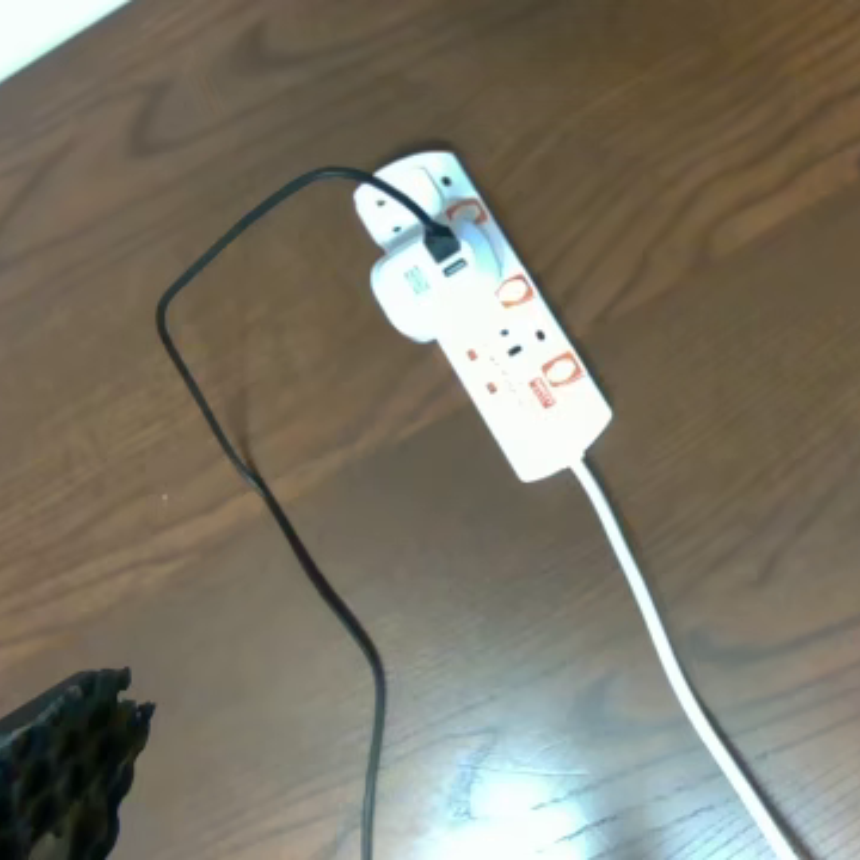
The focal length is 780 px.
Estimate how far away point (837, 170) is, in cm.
45.5
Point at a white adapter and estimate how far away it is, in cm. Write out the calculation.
Location: (467, 302)
Opposite edges: (382, 171), (564, 466)
Span in pixels = sqrt((564 - 382)**2 + (466 - 171)**2) = 347 px
Real span ~ 20.3 cm
Distance from the camera = focal length * real span / span in pixels = 780 * 20.3 / 347 = 45.6 cm
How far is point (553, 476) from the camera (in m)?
0.461
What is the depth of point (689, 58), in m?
0.470
